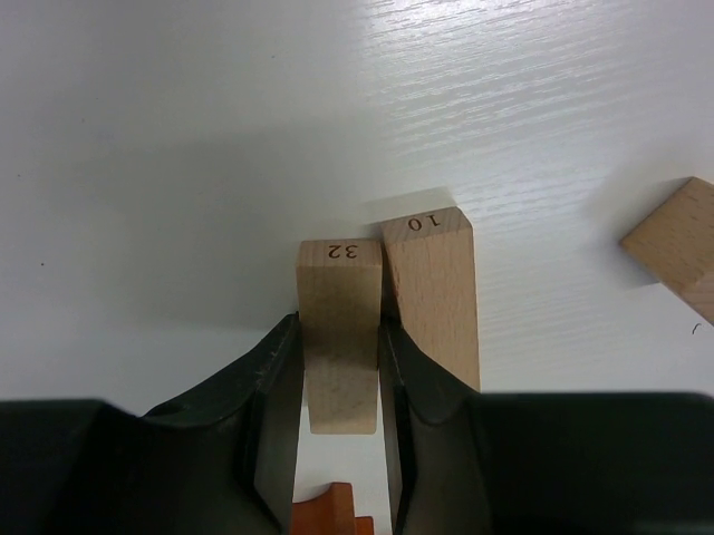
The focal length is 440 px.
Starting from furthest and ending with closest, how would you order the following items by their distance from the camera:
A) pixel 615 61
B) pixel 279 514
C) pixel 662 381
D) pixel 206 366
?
pixel 662 381
pixel 206 366
pixel 615 61
pixel 279 514

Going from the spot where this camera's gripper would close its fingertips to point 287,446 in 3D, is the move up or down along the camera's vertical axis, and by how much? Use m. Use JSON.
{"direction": "down", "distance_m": 0.023}

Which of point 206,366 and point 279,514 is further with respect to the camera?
point 206,366

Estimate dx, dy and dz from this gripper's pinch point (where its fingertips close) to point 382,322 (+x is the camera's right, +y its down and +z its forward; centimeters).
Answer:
(1.3, -0.2, -1.7)

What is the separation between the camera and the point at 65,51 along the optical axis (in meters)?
0.10

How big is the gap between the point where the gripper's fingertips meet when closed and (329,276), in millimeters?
30

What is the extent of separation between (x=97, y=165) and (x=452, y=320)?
109 mm

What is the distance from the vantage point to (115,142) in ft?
0.37

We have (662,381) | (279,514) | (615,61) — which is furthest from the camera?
(662,381)

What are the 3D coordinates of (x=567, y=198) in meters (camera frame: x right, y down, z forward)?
(0.064, -0.021, 0.135)

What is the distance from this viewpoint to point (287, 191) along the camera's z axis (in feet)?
0.41

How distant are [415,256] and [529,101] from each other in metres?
0.05

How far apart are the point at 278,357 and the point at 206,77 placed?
0.07 m

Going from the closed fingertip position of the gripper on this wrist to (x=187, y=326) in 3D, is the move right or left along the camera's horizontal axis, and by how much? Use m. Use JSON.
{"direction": "left", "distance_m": 0.052}

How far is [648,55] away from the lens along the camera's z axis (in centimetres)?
11.4

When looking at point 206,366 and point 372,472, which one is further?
point 372,472

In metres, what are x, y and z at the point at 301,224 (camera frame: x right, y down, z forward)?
(-0.018, -0.013, 0.131)

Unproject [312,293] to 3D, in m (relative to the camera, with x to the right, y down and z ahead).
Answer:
(-0.014, 0.007, 0.127)

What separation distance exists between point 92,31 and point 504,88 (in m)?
0.10

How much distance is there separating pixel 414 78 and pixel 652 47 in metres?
0.06

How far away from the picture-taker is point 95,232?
0.13 m

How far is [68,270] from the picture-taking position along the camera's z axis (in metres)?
0.13

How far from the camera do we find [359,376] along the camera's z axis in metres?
0.14

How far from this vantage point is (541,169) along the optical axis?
129 mm

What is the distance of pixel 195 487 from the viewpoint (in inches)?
2.16

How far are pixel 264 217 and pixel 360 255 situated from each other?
3.0 cm

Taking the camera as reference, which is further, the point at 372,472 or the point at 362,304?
the point at 372,472
